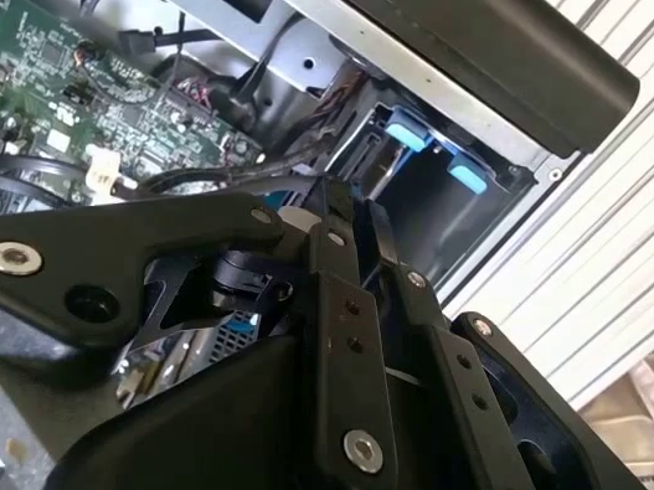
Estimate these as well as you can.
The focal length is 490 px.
Determine whether the spot at pixel 263,108 is positioned at a distance of less than 6 inches from the camera. (yes/no)
no
From the camera, how far is the spot at pixel 232,467? (Unit: inches)
2.5
Which is closer to where the photo was taken from, the spot at pixel 626,421 or the spot at pixel 349,9?
spot at pixel 349,9
Camera-to-spot at pixel 107,61 range? (Unit: inches)
12.2
farther from camera: the spot at pixel 258,422 or the spot at pixel 463,216?
spot at pixel 463,216
Kindly provide the distance between the spot at pixel 463,216 and the spot at pixel 232,467. (Unit: inches)
7.7
Report the point-to-point distance between the spot at pixel 263,108 and the spot at pixel 349,9. (Unit: inches)
7.1
